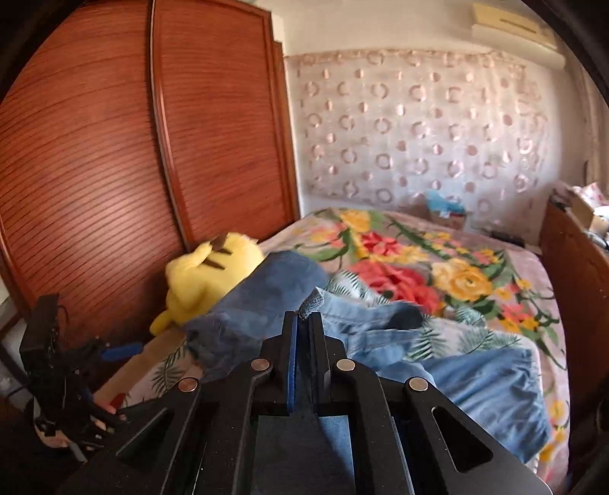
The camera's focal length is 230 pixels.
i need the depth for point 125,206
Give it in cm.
65 cm.
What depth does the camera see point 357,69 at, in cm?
145 cm.
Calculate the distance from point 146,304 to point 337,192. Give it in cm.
186 cm.
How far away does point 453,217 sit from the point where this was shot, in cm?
149 cm.
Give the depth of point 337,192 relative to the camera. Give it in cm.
217 cm.
